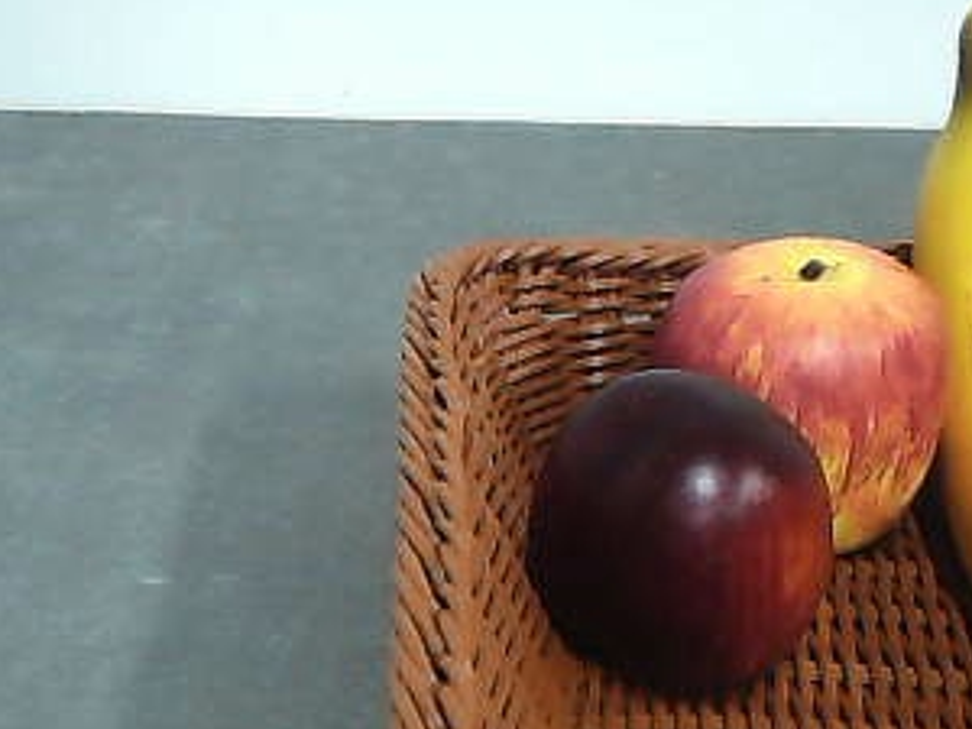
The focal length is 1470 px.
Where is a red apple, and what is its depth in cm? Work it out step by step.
Location: (814, 322)
Endpoints: (721, 253), (928, 463)
Size in pixels = √((928 − 721)² + (463 − 253)²) = 295 px
Real size ≈ 6.9 cm
Depth = focal length × real size / size in pixels = 1470 × 6.9 / 295 = 34.4 cm
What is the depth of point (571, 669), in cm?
32.0
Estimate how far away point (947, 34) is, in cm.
67.8
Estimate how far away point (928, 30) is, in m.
0.677
